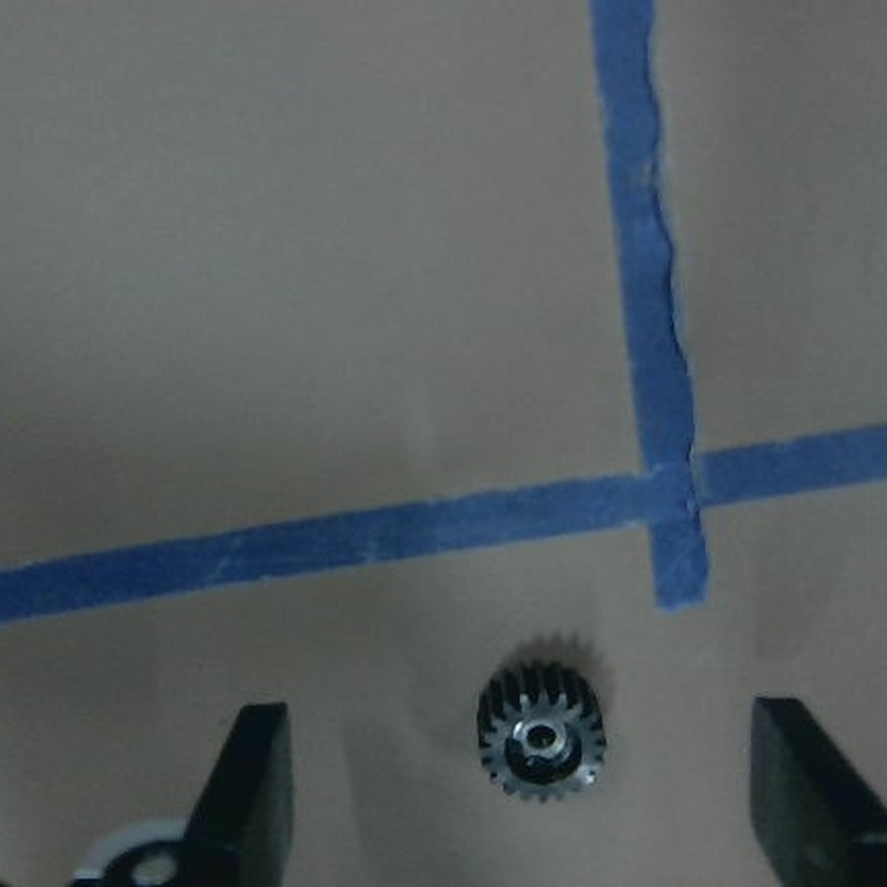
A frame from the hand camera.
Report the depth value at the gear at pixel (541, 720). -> The camera is 6.5 inches from the gear at pixel (541, 720).
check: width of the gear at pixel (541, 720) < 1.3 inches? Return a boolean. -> true
